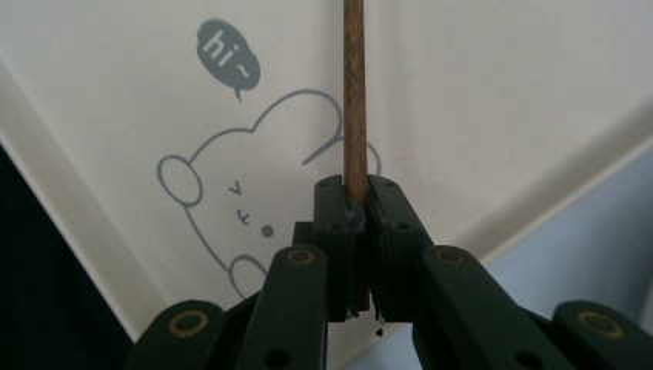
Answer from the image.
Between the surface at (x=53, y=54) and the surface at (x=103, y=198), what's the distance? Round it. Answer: Straight line: 0.06 m.
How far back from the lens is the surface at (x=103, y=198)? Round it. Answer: It's roughly 0.13 m from the lens.
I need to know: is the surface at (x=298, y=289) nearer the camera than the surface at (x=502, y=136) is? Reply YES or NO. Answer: YES
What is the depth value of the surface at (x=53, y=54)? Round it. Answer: Approximately 0.13 m.
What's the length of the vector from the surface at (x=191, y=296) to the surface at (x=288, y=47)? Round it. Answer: My estimate is 0.10 m.
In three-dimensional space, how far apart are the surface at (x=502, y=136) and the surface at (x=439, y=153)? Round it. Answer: It's about 0.02 m.
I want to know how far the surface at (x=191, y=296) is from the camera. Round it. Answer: 0.13 m from the camera.
